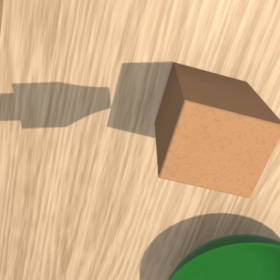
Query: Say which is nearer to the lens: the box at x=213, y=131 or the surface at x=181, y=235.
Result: box at x=213, y=131
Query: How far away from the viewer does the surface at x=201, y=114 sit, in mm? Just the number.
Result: 195
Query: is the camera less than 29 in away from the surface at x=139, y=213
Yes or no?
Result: yes
